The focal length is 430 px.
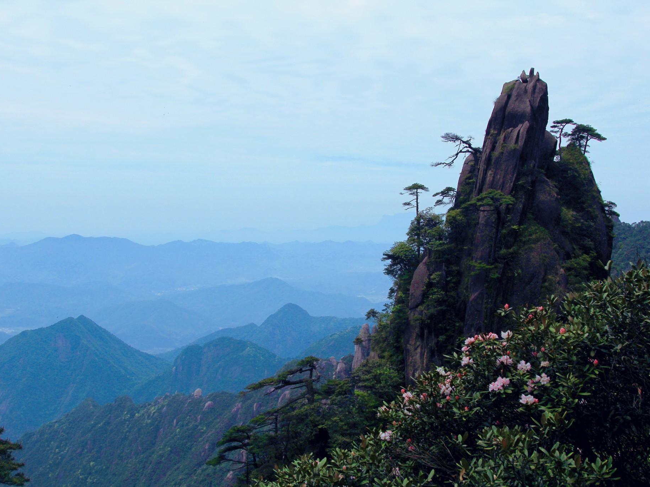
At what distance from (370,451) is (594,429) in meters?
4.17

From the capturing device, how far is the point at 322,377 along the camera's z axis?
40.6 m

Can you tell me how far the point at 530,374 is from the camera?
26.6 feet

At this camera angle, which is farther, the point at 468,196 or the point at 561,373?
the point at 468,196

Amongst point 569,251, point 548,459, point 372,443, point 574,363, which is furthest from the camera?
point 569,251

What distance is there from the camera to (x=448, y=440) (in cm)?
889

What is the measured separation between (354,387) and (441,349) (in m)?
6.35

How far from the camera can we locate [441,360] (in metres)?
28.2

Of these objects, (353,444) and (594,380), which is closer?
(594,380)

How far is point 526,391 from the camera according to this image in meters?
7.98

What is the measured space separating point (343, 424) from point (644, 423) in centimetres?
1810

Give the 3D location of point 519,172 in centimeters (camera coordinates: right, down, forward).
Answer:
(1282, -465, 2873)

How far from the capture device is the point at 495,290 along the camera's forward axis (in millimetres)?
27651

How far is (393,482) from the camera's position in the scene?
7.64 metres

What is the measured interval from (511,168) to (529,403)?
2389cm

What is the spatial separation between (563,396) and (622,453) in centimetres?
180

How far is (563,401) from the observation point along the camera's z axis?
7.38 metres

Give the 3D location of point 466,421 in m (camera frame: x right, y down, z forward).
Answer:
(2.85, 3.60, 8.78)

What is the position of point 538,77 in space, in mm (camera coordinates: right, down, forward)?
(15072, -11738, 30798)

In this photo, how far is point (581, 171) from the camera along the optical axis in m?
31.0

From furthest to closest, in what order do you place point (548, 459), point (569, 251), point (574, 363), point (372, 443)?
1. point (569, 251)
2. point (372, 443)
3. point (574, 363)
4. point (548, 459)

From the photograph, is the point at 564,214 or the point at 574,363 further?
the point at 564,214

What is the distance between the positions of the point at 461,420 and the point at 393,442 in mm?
1476
